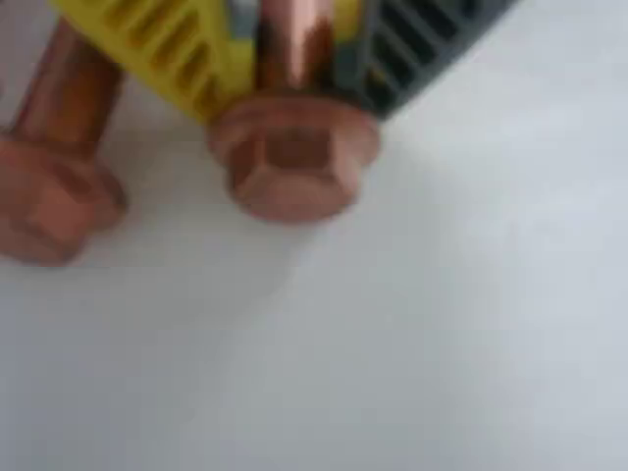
Seen from the camera, which is farther off, the copper bolt near (295, 162) or pixel (108, 322)?
Pixel (108, 322)
Find the distance between pixel (487, 52) and the camera. In centimeters, please.
10cm
what depth is pixel (574, 288) at
In centimeters, please.
12cm
Give me the difference in range between pixel (114, 331) and pixel (95, 96), the first being farther. In centimeters, please.
3cm
Find the depth of pixel (111, 263). In centimeters, please.
12cm
